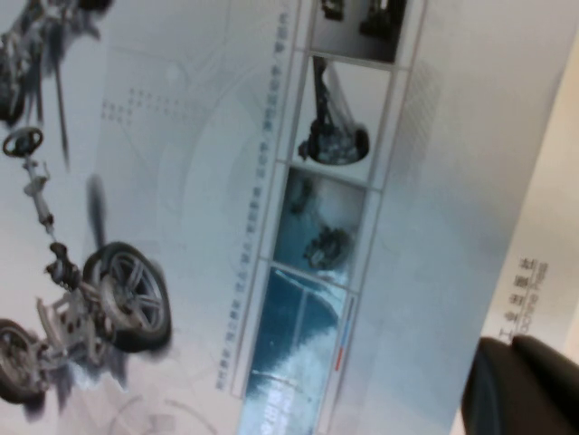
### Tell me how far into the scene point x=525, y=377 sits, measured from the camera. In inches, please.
3.7 inches.

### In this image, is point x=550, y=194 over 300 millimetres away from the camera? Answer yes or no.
No.

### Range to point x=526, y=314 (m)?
0.150 metres.

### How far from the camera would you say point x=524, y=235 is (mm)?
148 millimetres.

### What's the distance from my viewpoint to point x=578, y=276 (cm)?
14.5 centimetres.

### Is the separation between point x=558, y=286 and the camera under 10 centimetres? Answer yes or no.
No.

